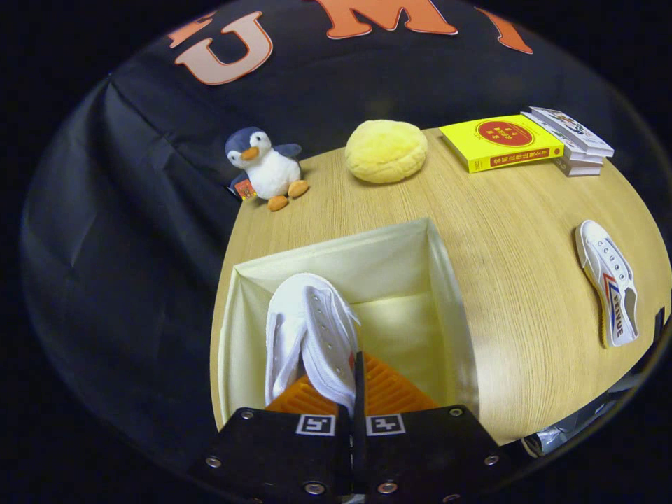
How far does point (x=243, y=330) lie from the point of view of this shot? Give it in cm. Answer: 20.6 centimetres
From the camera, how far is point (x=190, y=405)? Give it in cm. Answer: 46.1 centimetres
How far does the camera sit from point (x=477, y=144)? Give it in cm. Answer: 36.4 centimetres
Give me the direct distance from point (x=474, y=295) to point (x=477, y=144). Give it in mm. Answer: 358 millimetres
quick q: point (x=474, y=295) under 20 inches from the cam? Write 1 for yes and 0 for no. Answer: 1
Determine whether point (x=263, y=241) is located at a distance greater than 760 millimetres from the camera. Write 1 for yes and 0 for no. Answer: 0
